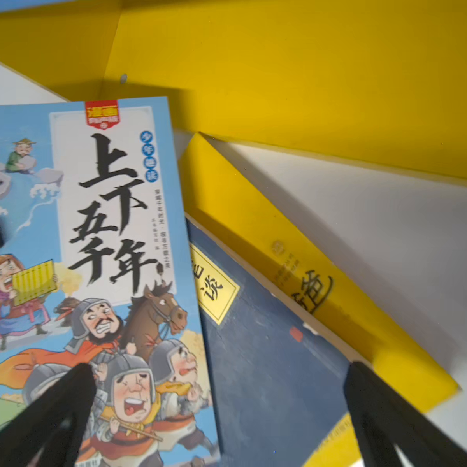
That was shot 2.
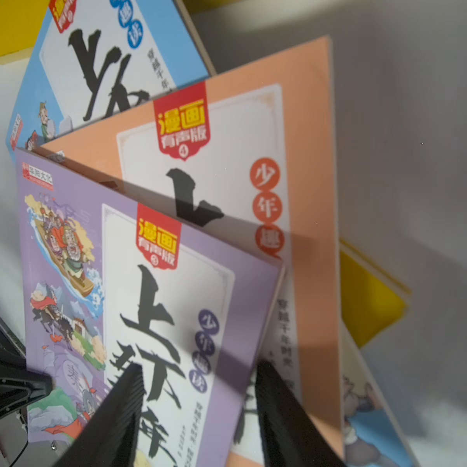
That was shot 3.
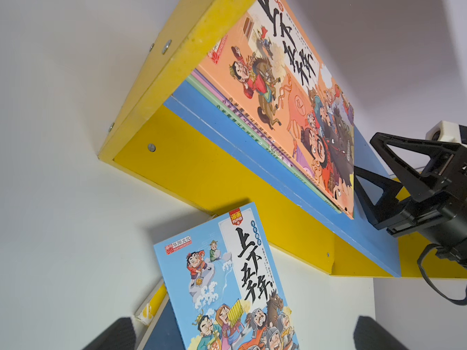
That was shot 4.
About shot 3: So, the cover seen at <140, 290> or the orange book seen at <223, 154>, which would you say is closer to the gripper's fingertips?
The cover
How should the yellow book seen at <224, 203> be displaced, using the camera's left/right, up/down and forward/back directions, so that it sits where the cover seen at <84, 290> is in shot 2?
9.2 centimeters left; 5.5 centimeters down; 2.0 centimeters back
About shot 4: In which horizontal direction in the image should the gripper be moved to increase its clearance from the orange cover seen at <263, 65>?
Left
